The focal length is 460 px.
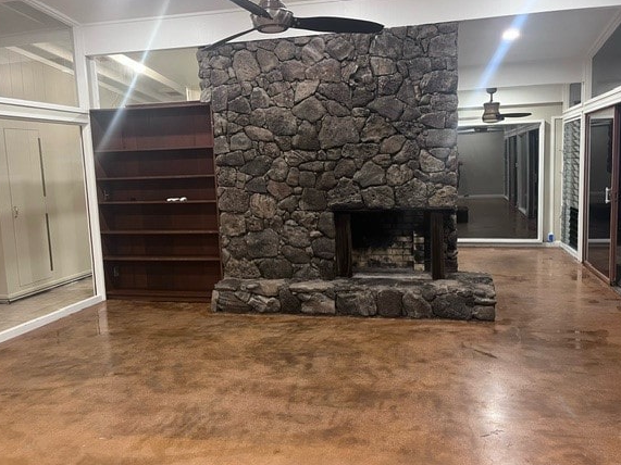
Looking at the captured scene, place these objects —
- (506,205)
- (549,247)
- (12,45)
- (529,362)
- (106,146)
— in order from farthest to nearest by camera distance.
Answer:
(506,205) > (549,247) > (106,146) > (12,45) > (529,362)

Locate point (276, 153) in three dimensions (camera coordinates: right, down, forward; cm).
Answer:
(-36, -84, 493)

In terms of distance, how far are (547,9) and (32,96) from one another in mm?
4984

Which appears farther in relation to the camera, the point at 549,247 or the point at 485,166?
the point at 485,166

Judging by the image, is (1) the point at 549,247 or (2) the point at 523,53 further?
(1) the point at 549,247

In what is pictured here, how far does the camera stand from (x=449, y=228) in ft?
16.3

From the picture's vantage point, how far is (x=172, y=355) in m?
3.76

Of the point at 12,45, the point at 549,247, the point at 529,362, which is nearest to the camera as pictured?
the point at 529,362

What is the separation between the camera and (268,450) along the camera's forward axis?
2.44 meters

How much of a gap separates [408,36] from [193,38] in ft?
7.41

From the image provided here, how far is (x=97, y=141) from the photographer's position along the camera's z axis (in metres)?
5.40

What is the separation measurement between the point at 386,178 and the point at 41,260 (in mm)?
4429

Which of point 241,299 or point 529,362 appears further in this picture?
point 241,299

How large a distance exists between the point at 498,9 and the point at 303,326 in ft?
11.2

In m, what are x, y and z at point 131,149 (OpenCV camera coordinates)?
(-2.07, -0.96, 5.38)

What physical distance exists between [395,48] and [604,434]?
361cm

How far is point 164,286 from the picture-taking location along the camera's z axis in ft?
18.3

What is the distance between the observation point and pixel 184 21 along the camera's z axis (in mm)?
4914

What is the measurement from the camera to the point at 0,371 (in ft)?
11.8

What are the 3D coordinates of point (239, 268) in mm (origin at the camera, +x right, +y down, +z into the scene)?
(-783, 403, 5186)

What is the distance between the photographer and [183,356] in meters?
3.72

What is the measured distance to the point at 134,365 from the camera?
359 cm

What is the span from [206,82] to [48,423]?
3.59m
